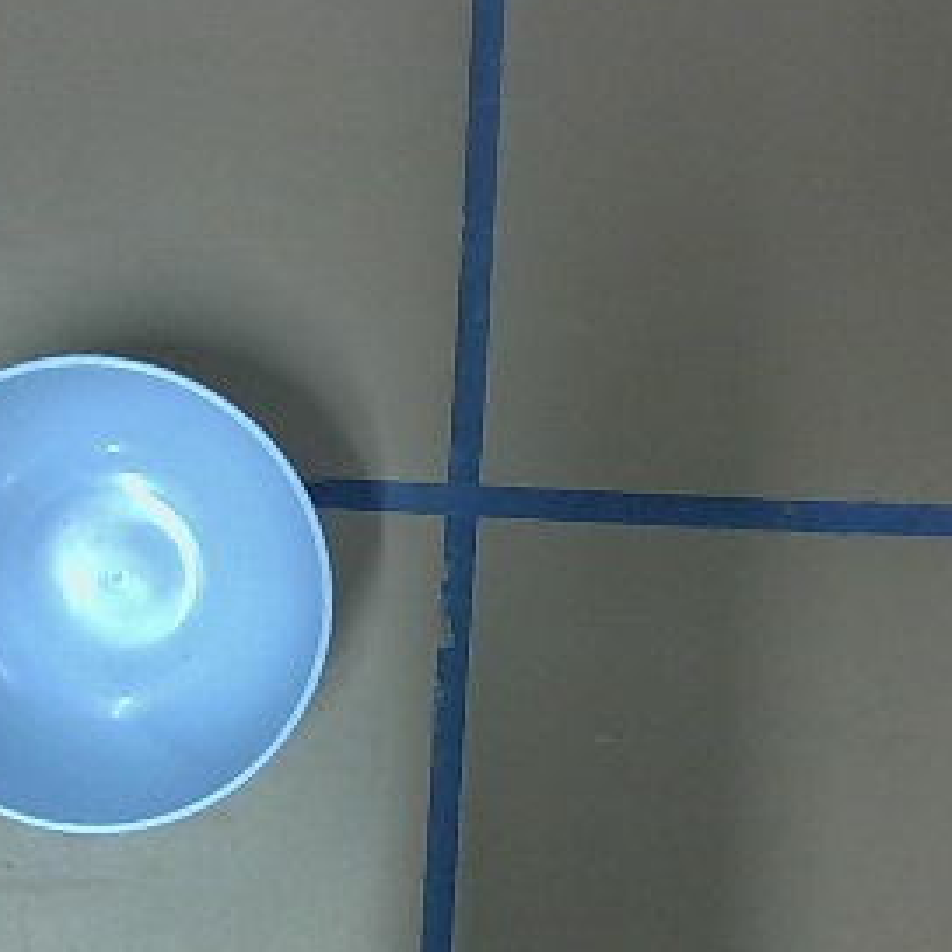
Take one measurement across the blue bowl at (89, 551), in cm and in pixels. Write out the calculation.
Actual size ≈ 13.6 cm
Opposite edges: (91, 355), (91, 831)
Apparent size = 831 − 355 = 476 px
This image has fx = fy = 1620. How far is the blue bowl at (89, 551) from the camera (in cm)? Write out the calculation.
Distance = focal length × actual size / apparent size = 1620 × 13.6 / 476 = 46.3 cm
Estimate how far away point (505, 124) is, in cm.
49.3
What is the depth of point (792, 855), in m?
0.517
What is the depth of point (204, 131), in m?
0.493
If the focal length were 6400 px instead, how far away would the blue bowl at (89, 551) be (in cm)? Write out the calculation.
Distance = focal length × actual size / apparent size = 6400 × 13.6 / 476 = 182.9 cm
